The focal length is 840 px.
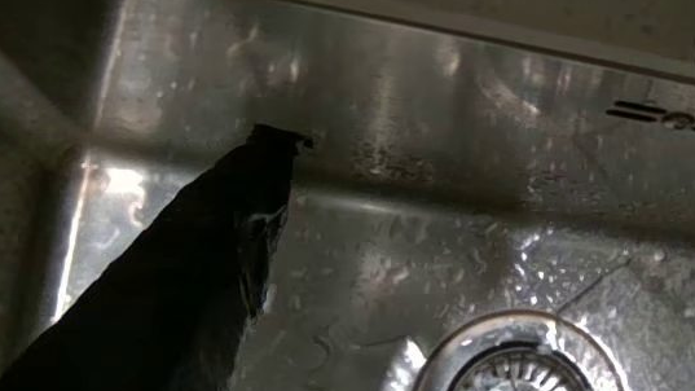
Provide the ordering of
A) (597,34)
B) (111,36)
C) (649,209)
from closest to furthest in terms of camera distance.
(597,34) < (111,36) < (649,209)

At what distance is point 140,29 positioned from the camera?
0.897ft

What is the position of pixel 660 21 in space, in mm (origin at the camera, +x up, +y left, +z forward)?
(52, -93, 240)

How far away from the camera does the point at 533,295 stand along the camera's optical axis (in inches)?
16.95

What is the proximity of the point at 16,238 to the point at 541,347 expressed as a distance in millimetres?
249

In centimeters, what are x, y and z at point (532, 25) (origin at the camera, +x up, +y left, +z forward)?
(4.9, -5.3, 24.0)

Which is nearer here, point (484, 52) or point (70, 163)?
point (484, 52)

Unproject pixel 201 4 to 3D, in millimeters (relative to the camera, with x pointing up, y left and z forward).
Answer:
(52, 39, 248)

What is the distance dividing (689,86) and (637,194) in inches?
5.14

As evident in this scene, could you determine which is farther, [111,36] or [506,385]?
[506,385]

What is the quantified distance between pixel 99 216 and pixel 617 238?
0.255 metres

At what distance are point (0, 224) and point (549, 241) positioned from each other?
0.250m

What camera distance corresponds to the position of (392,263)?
43.0cm

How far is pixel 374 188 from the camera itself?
422mm

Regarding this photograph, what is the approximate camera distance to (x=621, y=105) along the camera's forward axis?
0.270m

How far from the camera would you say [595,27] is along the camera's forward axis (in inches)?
9.47

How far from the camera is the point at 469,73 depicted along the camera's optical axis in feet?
0.870

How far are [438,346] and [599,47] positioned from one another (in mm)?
225

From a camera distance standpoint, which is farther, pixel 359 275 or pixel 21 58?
pixel 359 275

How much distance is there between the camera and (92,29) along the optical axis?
0.281 metres

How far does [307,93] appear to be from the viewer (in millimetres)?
307

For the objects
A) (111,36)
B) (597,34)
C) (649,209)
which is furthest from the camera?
(649,209)

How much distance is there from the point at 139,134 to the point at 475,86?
17.0 cm
